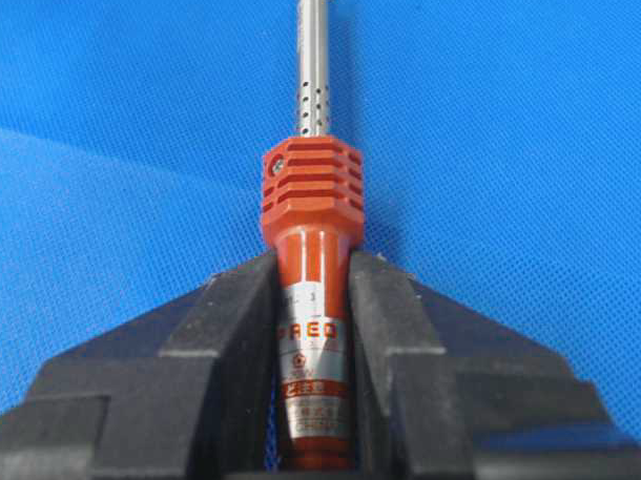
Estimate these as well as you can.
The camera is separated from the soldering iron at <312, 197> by 15 centimetres.
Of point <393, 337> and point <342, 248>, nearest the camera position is point <393, 337>.
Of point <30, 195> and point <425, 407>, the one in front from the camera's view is point <425, 407>.
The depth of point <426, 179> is 17 centimetres.
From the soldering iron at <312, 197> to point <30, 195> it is 8 centimetres.
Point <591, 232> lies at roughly 16 centimetres from the camera.
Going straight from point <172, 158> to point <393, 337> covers 11 centimetres.
